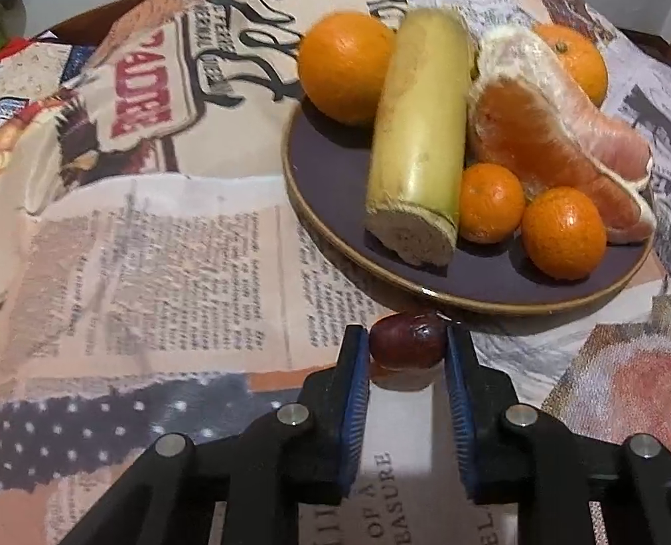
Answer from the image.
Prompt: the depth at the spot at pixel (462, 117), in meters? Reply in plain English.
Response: About 0.144 m from the camera.

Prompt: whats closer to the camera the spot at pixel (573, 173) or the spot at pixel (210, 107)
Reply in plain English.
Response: Closer: the spot at pixel (573, 173)

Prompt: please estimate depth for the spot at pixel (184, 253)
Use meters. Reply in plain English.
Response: The camera is 0.162 m from the spot at pixel (184, 253).

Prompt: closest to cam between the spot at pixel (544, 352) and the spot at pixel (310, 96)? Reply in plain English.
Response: Pretty sure it's the spot at pixel (544, 352).

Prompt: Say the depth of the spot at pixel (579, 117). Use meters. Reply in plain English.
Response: It's about 0.162 m away.

